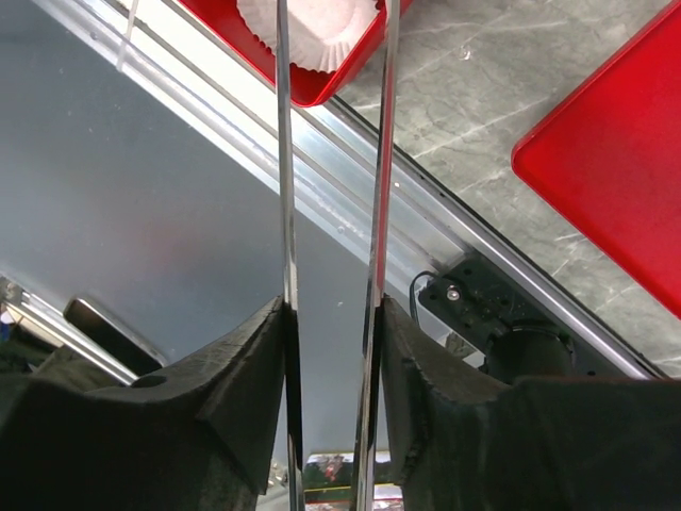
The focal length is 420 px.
1. Depth to the point at <325, 488>, please. No need to be exact.
Depth: 546 millimeters.
2. What's the range from the camera to the point at <305, 153>? No need to be exact.
That's 324 millimeters.
3. What is the distance between the point at <299, 109> and the point at <394, 273>, measured point to point? No need to be exact.
approx 154 millimeters
4. What is the depth value of the point at <299, 109>? No need to be exact.
Roughly 304 millimeters.
